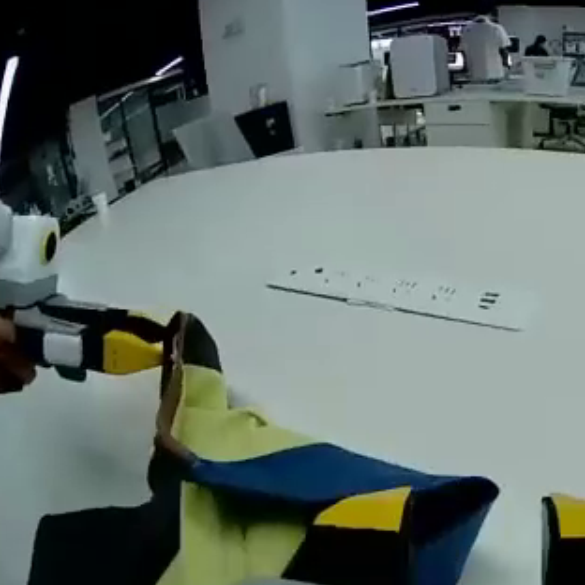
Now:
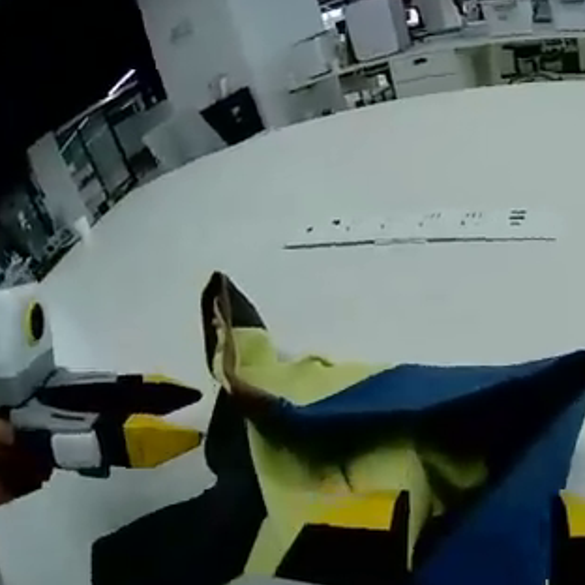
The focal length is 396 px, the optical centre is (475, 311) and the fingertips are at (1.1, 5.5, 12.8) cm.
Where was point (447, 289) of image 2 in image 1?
[399, 365]
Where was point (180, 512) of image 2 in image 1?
[118, 516]
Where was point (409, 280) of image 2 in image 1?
[368, 347]
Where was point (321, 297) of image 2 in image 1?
[285, 345]
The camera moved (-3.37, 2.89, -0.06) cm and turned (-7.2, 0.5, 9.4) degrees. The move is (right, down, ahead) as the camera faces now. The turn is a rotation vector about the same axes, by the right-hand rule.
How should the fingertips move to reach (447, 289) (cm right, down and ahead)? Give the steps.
In image 1: (399, 365)
Lens distortion: small
Without the rotation = (399, 365) rotated by (7.2, -0.5, -9.4) degrees = (402, 327)
Parallax in x = 402 − 447 = -45 px
Pixels from centre = 402 − 475 = -73 px
Depth = (focal length × move right − pixels from centre × move ahead) ÷ parallax = (396 × (-3.37) − (-73) × (-0.06)) ÷ (-45) = (-1334.52 − 4.38) ÷ (-45) = -1338.9 ÷ (-45) = 29.8 cm
Right of the camera = (x − centre x) × depth ÷ focal length = (447 − 475) × 29.8 ÷ 396 = -2.1 cm
Down from the camera = (y − centre y) × depth ÷ focal length = (289 − 311) × 29.8 ÷ 396 = -1.7 cm
From the fingertips = (right, down, depth) − fingertips = (-2.1, -1.7, 29.8) − (1.1, 5.5, 12.8) = (-3.2, -7.2, 17.0) cm
Between the fingers? no
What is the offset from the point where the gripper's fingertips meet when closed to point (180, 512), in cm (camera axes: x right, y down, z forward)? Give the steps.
In image 1: (118, 516)
Lens distortion: too large to triangulate
Estimated depth ≈ 17.5 cm
Right of the camera ≈ -18.7 cm
Down from the camera ≈ 12.8 cm
From the fingertips = (right, down, depth) − fingertips = (-18.7, 12.8, 17.5) − (1.1, 5.5, 12.8) = (-19.8, 7.3, 4.7) cm
Between the fingers? no
